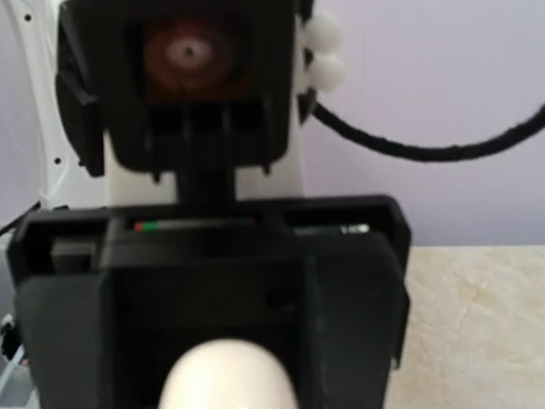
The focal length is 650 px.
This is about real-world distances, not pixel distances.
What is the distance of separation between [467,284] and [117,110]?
0.594m

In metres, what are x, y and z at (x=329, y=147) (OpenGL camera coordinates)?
(0.064, 0.064, -0.732)

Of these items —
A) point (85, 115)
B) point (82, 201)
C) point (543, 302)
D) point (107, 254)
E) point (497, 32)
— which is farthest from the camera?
point (497, 32)

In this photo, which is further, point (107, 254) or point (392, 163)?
point (392, 163)

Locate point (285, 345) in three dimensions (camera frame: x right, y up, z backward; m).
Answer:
(0.003, -0.034, -0.156)

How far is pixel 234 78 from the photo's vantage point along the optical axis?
11.1 cm

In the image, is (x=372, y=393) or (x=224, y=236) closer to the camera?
(x=372, y=393)

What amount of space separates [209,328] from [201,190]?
39 mm

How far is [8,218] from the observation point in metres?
0.789

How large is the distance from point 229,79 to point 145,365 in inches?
3.19

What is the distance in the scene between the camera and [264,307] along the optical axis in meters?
0.149

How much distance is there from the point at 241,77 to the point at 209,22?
1.3cm

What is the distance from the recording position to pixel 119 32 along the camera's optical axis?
9.8cm

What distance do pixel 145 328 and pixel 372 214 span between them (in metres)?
0.064

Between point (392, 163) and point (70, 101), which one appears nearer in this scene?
point (70, 101)

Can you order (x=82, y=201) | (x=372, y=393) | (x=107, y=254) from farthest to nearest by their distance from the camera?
(x=82, y=201)
(x=107, y=254)
(x=372, y=393)

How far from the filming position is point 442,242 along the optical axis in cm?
78.4

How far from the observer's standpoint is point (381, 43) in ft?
2.226

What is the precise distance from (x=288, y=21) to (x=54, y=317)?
7.8 centimetres

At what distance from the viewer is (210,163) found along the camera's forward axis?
12.4 cm

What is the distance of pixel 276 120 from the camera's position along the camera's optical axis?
0.120 metres

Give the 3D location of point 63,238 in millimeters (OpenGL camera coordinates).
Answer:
(-53, -9, -159)

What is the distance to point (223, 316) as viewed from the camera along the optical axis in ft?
0.489
